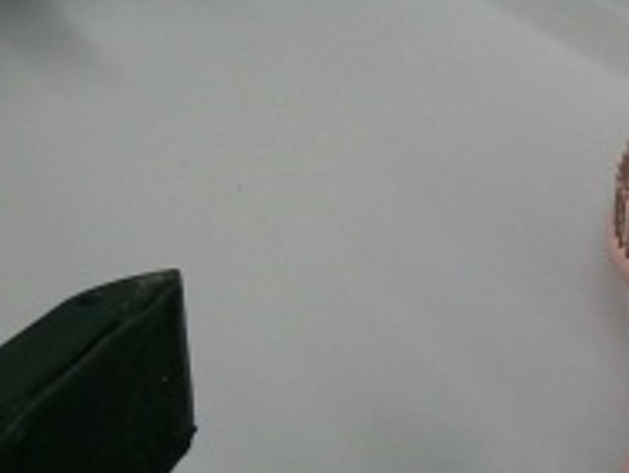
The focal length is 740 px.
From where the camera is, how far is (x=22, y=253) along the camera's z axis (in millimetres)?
249

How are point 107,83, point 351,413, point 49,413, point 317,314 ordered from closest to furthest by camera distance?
point 49,413
point 351,413
point 317,314
point 107,83

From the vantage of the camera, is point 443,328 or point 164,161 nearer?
point 443,328

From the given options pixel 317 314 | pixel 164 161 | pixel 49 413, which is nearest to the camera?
pixel 49 413

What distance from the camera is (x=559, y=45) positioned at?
0.24 m

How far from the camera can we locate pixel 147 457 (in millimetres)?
81

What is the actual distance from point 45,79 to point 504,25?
177 mm

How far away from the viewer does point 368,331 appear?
0.631 feet

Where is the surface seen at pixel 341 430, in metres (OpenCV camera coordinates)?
(0.007, 0.046, 0.177)

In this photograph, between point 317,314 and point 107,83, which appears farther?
point 107,83

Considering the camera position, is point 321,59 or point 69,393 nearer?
point 69,393

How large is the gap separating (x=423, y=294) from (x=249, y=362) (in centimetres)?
4.8

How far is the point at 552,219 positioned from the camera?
0.20 metres

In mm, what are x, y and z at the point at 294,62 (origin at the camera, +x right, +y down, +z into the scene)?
(-6, -63, 277)

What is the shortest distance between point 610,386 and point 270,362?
85mm

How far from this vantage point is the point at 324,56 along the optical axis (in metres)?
0.28

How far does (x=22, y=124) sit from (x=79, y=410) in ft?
0.81

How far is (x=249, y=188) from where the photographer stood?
240 millimetres

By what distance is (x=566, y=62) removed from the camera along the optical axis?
237mm

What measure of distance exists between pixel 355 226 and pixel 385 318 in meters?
0.04

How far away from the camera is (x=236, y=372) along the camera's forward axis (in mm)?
197

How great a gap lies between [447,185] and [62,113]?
0.15 metres

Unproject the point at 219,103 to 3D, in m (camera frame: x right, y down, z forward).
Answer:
(-0.032, -0.047, 0.273)
